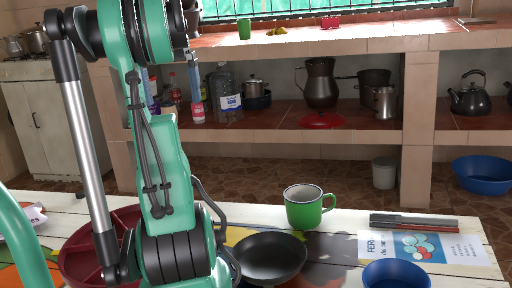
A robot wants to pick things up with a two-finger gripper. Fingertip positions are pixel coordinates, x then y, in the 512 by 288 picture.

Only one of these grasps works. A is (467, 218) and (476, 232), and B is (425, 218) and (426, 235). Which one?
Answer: B

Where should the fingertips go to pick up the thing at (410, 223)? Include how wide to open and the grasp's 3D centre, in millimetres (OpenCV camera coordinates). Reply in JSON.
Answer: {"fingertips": [[417, 215], [425, 237]], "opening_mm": 70, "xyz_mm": [290, 144, 716]}

